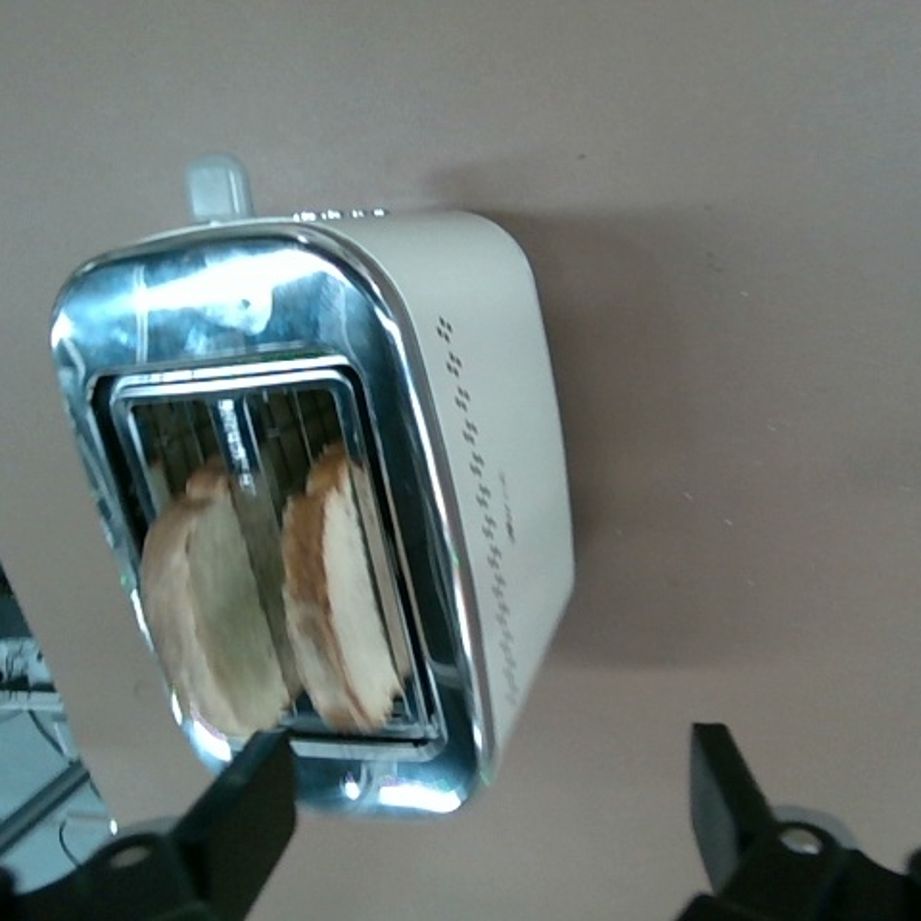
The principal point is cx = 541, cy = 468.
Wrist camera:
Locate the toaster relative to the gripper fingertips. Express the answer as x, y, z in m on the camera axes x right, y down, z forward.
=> [-0.093, -0.105, 0.089]
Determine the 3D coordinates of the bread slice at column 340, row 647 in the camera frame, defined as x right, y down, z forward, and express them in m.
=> [-0.069, 0.062, 0.257]
